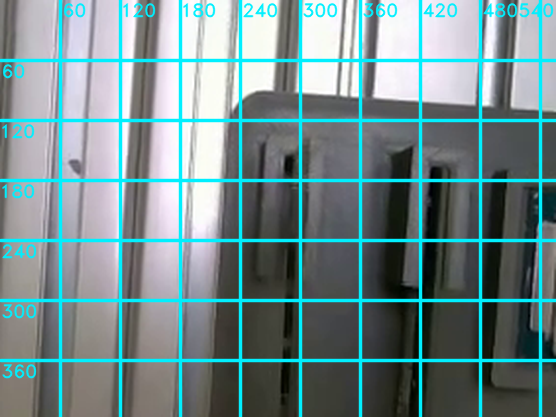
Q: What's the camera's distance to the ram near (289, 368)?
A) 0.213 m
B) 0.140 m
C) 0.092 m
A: A
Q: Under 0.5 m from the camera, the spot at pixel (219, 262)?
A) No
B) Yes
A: B
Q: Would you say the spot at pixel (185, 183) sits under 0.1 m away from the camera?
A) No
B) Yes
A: A
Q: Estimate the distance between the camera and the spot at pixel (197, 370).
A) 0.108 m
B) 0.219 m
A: B
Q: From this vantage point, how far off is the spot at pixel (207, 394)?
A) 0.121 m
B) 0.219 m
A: B
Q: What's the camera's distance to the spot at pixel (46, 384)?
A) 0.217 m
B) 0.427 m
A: A
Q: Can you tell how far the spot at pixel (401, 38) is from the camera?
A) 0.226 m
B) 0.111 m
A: A
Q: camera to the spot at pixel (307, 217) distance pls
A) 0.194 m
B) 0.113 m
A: A
